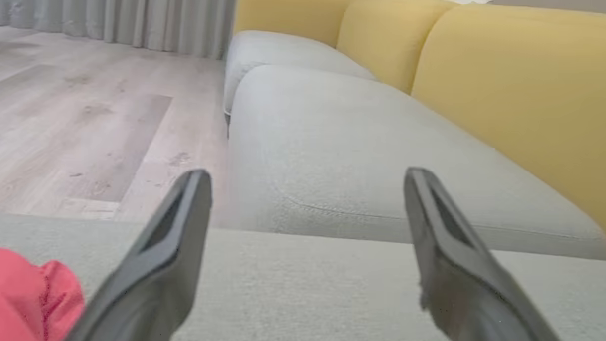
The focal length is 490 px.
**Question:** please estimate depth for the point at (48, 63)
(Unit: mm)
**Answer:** In camera coordinates, the point at (48, 63) has a depth of 2529mm.

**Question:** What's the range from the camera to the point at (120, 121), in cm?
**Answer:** Looking through the camera, the point at (120, 121) is about 187cm away.

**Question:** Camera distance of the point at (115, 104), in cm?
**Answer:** In this image, the depth of the point at (115, 104) is roughly 206cm.

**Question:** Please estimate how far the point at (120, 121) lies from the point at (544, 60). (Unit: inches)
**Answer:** The estimated distance from the point at (544, 60) to the point at (120, 121) is 58in.

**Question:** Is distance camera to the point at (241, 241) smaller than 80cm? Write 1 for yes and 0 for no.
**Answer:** 1

